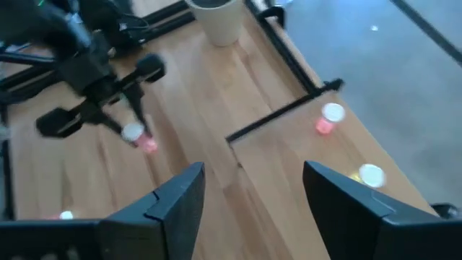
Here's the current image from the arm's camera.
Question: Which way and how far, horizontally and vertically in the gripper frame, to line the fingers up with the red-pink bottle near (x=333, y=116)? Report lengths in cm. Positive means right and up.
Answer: 11.7, -3.5

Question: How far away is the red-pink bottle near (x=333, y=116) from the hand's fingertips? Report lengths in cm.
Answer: 23.4

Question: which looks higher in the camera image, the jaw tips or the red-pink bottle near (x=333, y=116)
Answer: the red-pink bottle near (x=333, y=116)

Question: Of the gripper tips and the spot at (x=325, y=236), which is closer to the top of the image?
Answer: the gripper tips

